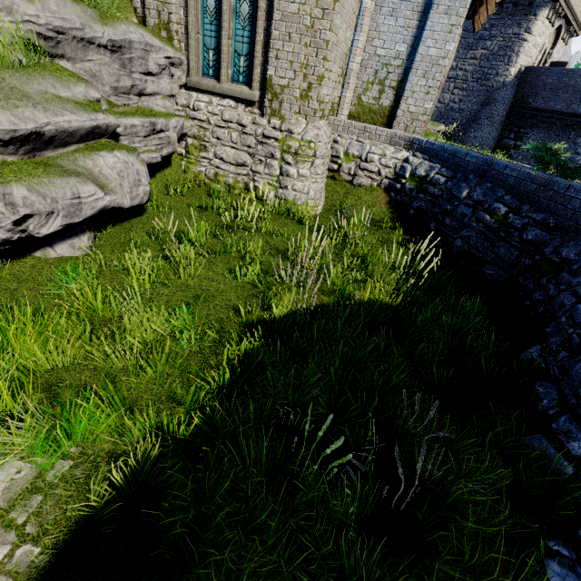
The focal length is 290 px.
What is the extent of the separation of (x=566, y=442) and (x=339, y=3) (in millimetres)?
9635

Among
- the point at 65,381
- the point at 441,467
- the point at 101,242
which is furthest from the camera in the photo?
the point at 101,242

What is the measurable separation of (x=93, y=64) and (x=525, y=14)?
30.0 m

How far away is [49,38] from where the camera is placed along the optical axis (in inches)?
222

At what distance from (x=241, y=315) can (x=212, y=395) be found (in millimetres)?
1741

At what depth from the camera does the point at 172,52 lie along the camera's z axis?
7973 mm

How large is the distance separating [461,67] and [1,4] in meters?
31.1

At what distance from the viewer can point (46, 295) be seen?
4.63m

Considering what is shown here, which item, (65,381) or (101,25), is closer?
(65,381)

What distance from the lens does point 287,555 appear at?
7.71 feet

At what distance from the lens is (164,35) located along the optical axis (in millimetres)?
8297

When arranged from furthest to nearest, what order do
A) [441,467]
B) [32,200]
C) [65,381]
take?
[32,200] > [65,381] > [441,467]

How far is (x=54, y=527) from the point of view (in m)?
2.37

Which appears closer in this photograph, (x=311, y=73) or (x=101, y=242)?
(x=101, y=242)

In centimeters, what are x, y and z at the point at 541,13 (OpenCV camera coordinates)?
(1779, -1966, 2059)

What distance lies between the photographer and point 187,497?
2473 mm

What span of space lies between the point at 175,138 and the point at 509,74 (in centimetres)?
2786

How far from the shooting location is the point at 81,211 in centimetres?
473

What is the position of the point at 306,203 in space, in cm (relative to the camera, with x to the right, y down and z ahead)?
(50, -271, 907)

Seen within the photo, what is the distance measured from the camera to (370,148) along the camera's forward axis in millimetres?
9000

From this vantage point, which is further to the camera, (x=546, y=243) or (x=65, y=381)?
(x=546, y=243)

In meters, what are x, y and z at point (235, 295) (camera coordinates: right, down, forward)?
(-1.01, 0.09, 5.36)

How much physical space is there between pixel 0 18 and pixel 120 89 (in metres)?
2.23
